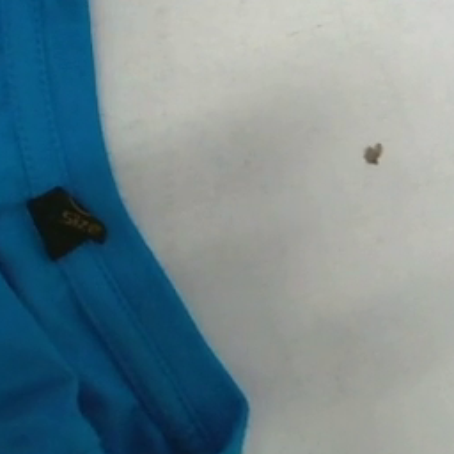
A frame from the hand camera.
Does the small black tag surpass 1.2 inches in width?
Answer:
No.
